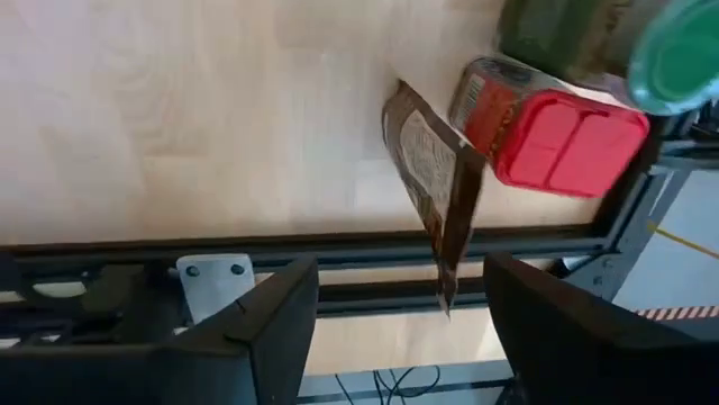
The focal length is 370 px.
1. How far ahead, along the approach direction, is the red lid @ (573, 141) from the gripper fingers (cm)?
approximately 6.5 cm
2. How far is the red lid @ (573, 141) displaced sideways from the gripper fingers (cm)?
right by 8.4 cm
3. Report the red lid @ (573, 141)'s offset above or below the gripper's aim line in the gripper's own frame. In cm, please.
up by 2.5 cm
